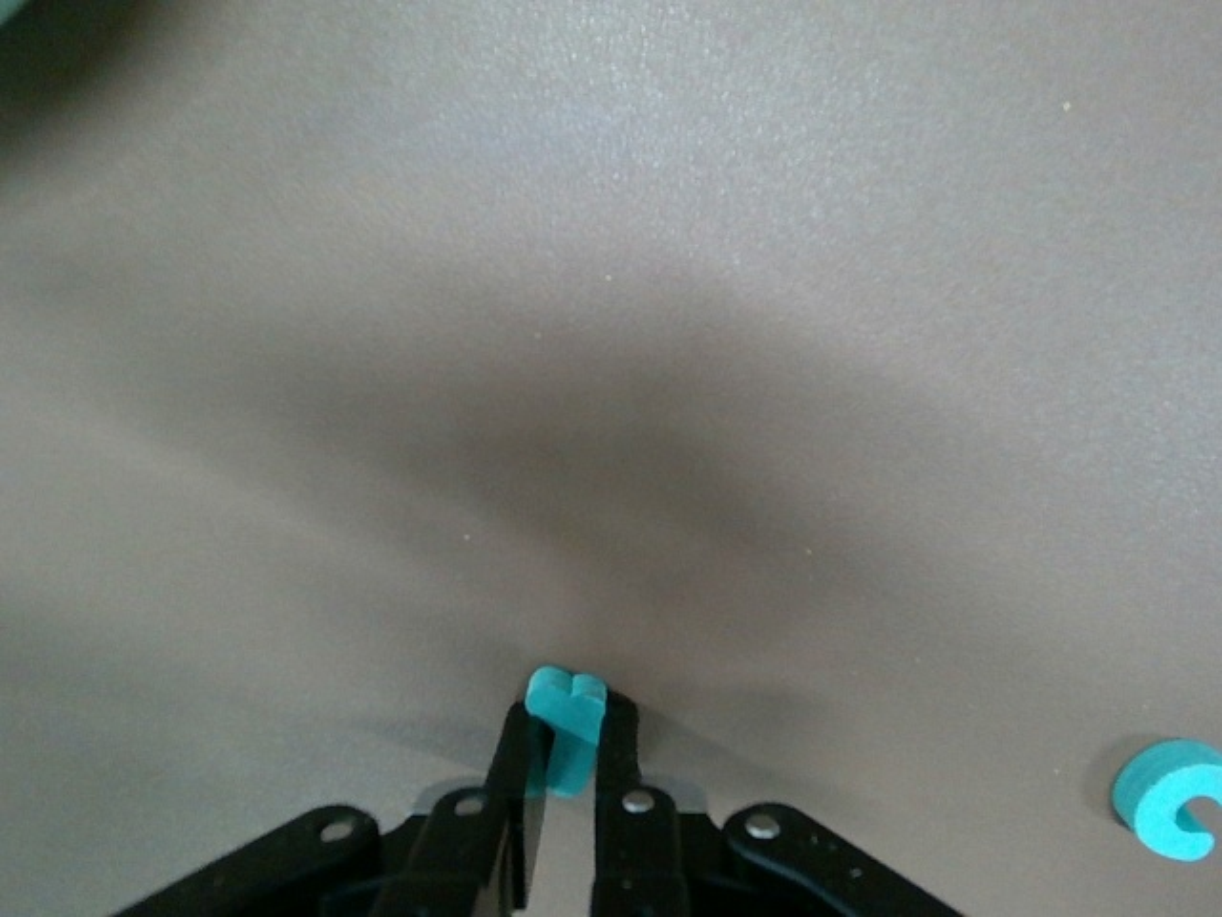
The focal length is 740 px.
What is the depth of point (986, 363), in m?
0.133
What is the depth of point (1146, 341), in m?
0.131
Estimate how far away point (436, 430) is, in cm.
13.7
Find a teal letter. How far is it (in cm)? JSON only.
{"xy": [564, 711], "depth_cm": 14.8}
